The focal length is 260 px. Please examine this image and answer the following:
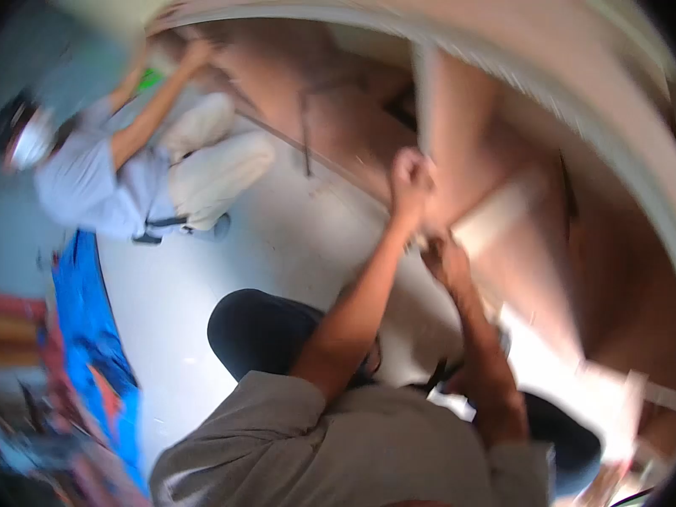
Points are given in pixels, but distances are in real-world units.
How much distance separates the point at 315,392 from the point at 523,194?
2.230ft

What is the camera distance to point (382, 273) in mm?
408

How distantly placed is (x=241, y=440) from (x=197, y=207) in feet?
2.39

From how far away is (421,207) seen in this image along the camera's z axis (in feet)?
1.35

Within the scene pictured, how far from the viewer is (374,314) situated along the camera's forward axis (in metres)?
0.40

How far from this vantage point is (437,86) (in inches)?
8.72

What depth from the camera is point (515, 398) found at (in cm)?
28.9

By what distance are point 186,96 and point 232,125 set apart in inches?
9.58

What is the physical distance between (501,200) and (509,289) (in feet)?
0.77

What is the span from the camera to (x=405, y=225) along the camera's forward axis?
15.99 inches

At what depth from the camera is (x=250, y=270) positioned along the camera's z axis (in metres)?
0.89

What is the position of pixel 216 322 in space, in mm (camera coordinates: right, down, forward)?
(-190, 109, 367)

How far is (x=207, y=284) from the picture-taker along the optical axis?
3.244 ft

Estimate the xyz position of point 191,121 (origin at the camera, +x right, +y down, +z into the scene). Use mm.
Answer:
(-509, -467, 722)

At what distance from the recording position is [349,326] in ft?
1.25

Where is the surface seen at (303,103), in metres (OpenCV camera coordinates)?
(-0.118, -0.539, 0.817)

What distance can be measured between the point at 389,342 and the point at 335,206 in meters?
0.46
